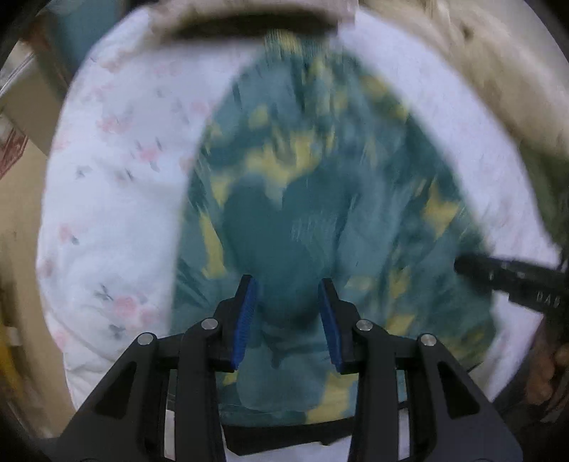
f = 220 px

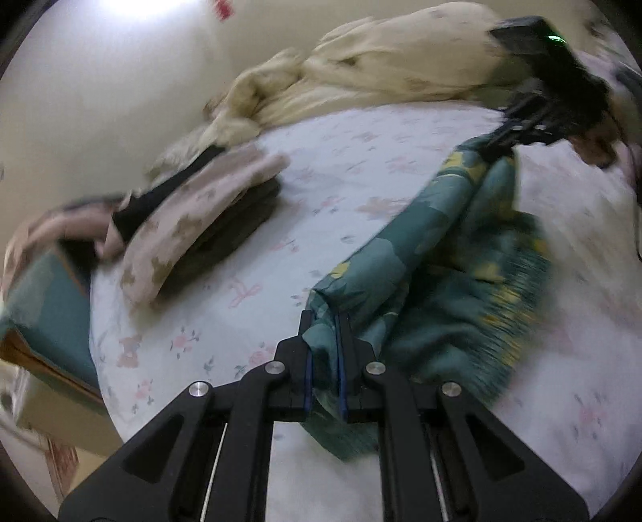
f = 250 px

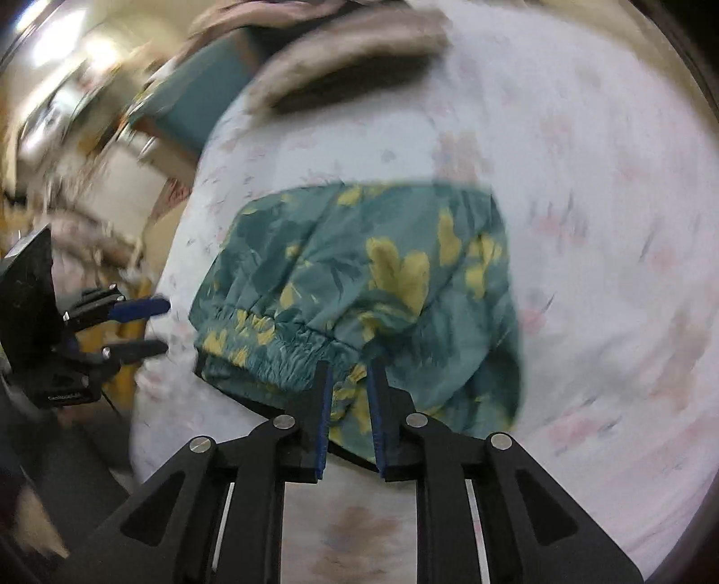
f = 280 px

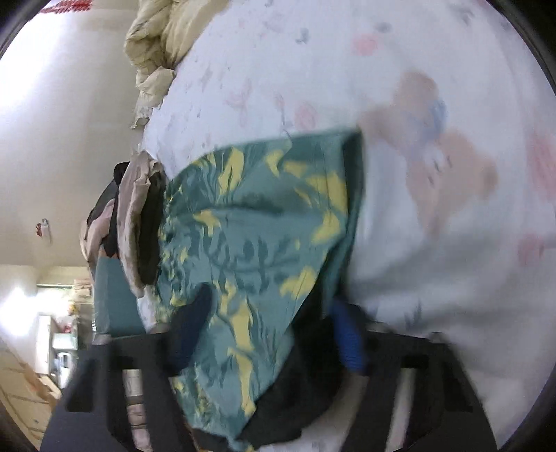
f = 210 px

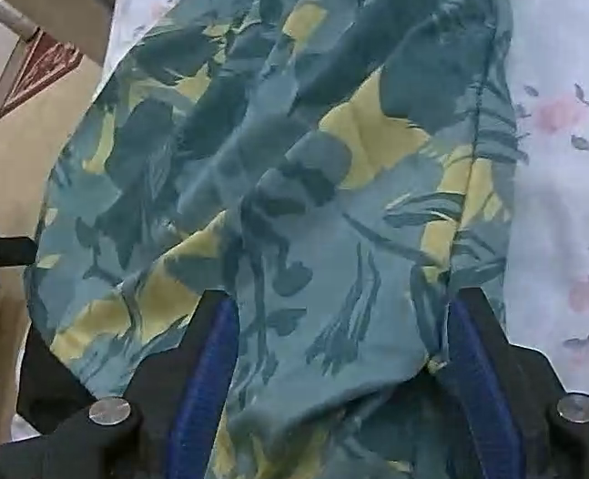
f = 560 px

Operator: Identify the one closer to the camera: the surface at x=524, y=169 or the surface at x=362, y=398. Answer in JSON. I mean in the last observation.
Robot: {"result": "surface at x=362, y=398"}
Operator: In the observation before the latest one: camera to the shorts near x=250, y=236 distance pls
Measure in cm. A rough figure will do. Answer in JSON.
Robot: {"result_cm": 16}
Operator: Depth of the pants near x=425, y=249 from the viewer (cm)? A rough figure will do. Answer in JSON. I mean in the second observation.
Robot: {"result_cm": 14}
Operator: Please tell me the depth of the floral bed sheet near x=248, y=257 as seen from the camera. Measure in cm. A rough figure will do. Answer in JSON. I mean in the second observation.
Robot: {"result_cm": 32}
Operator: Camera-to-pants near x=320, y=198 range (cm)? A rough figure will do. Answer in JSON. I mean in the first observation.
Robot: {"result_cm": 16}
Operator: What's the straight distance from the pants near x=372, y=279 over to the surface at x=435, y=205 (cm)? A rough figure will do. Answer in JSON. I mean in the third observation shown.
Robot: {"result_cm": 6}
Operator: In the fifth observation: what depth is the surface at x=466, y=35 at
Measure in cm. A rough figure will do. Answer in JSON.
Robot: {"result_cm": 22}
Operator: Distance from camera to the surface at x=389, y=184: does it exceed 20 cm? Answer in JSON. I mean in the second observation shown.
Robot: {"result": true}
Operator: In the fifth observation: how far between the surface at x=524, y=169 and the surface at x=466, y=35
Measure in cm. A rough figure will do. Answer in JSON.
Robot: {"result_cm": 6}
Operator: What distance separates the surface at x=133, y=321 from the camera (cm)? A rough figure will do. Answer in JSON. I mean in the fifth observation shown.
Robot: {"result_cm": 25}
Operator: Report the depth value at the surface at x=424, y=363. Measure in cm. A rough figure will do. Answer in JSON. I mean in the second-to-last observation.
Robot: {"result_cm": 5}
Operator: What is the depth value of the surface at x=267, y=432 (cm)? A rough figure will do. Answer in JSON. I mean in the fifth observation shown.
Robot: {"result_cm": 17}
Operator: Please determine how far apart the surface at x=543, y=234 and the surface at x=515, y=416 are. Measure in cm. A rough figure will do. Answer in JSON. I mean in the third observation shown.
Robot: {"result_cm": 13}
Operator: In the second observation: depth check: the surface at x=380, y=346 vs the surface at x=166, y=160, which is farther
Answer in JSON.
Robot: {"result": "surface at x=166, y=160"}
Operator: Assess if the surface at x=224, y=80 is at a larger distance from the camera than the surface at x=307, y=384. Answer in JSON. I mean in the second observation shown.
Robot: {"result": true}
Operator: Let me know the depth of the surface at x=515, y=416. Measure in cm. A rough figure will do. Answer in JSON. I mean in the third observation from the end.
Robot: {"result_cm": 13}
